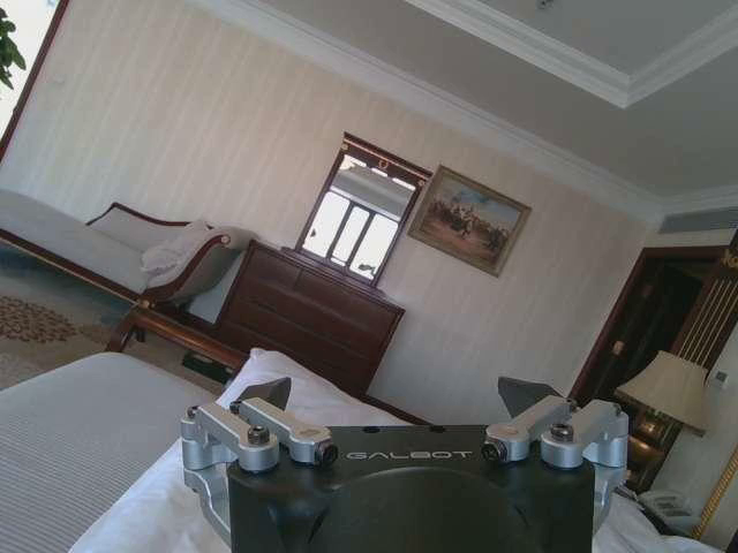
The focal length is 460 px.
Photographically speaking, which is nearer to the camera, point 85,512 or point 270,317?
point 85,512

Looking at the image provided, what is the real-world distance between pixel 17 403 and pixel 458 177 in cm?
300.3

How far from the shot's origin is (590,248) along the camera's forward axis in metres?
3.492

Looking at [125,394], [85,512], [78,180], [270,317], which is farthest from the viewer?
[78,180]

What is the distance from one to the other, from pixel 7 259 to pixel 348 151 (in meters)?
2.429

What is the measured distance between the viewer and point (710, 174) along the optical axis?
277.6 centimetres

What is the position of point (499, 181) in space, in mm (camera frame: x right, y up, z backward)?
(978, 755, -3447)

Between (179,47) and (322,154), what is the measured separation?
1305 mm

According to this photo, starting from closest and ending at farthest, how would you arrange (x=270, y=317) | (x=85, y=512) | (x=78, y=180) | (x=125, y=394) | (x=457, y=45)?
(x=85, y=512) → (x=125, y=394) → (x=457, y=45) → (x=270, y=317) → (x=78, y=180)

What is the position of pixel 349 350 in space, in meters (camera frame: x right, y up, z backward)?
(-0.141, -0.468, -3.044)

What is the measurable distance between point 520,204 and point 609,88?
1.099 metres

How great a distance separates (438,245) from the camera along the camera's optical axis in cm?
346.2

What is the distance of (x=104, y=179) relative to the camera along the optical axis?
11.059ft

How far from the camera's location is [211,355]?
1.584 meters

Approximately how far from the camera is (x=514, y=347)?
11.564 feet

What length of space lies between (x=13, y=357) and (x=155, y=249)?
121.0 centimetres

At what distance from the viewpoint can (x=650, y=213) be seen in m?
3.474

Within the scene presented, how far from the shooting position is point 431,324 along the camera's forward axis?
3.503m

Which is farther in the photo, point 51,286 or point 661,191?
point 661,191

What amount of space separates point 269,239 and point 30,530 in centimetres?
279.2

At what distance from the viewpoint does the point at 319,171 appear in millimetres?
3410

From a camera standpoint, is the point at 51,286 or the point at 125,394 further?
the point at 51,286

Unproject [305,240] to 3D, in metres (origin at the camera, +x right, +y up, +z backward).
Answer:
(-0.493, 0.304, -3.402)
